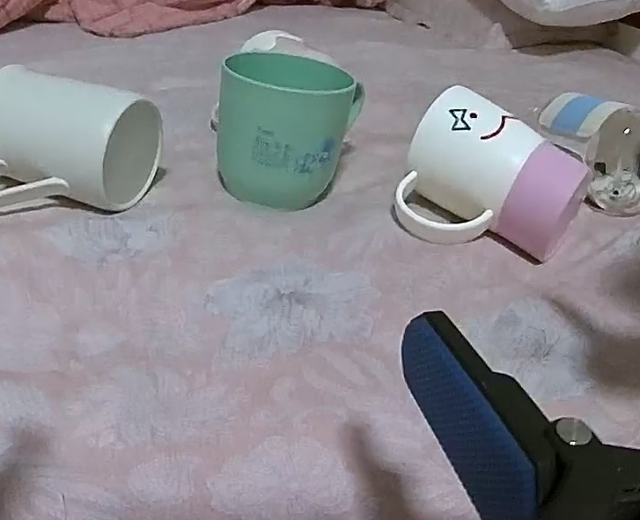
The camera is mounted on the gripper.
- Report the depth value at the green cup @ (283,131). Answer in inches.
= 12.8
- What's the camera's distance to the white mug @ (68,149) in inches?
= 11.2
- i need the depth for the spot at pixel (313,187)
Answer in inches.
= 14.1
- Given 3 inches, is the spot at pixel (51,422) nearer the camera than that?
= no
